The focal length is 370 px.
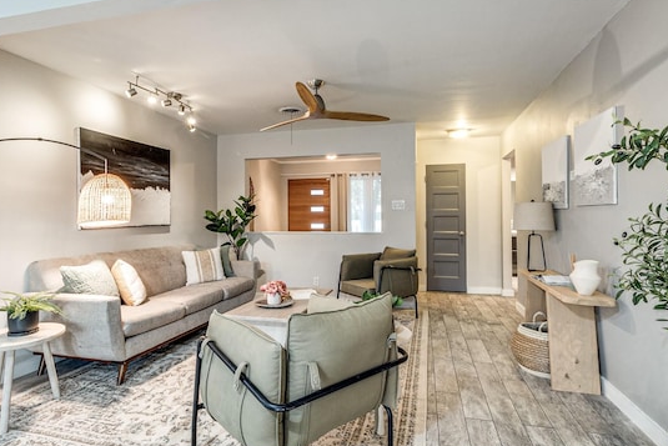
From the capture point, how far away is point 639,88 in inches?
87.8

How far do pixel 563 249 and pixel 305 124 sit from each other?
134 inches

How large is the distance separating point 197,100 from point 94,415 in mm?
3108

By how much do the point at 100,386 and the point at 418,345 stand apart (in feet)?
8.97

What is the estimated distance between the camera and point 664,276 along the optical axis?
1.58 metres

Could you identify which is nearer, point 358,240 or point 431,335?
point 431,335

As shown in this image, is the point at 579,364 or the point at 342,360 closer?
the point at 342,360

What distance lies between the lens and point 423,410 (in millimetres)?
2411

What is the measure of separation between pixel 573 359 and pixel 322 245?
349 centimetres

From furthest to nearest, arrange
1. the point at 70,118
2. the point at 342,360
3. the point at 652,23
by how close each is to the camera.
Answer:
1. the point at 70,118
2. the point at 652,23
3. the point at 342,360

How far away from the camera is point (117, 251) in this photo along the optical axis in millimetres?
3824

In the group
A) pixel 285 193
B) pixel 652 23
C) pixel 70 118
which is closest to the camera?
pixel 652 23

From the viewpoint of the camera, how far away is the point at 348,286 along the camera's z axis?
4702 mm

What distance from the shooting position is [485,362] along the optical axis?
322cm

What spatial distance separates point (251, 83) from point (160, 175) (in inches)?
69.8

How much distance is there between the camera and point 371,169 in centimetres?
780

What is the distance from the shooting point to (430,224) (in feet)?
20.6

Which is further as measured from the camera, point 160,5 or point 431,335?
point 431,335

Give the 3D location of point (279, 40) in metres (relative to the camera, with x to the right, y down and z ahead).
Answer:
(-0.40, -1.33, 2.72)

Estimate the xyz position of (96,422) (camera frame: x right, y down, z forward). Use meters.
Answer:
(-1.45, 1.21, 2.20)

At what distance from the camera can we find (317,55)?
9.75ft

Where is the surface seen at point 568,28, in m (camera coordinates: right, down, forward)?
(1.61, -1.34, 2.65)

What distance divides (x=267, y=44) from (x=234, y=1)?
22.2 inches
